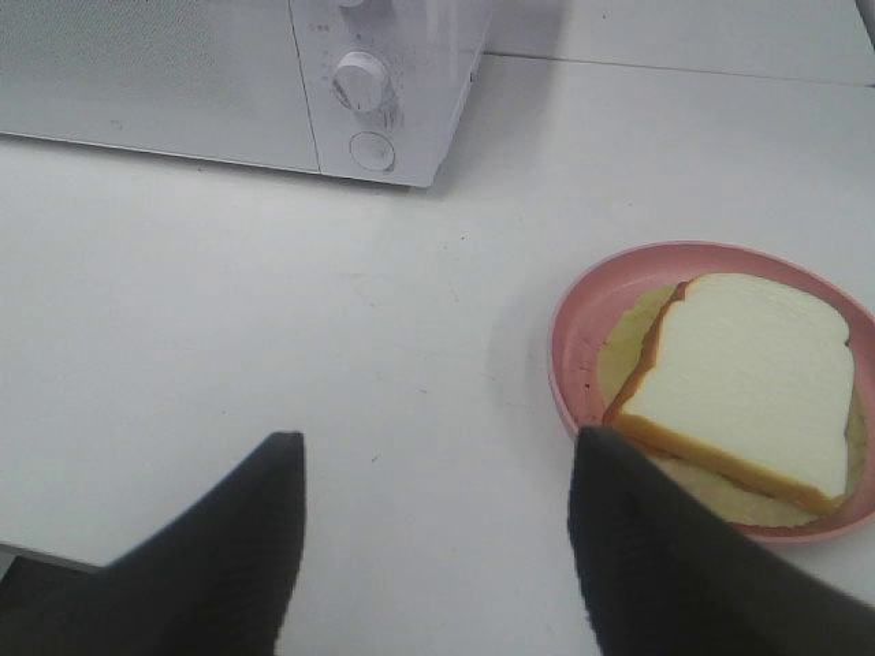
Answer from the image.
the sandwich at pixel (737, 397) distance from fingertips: 29.0 centimeters
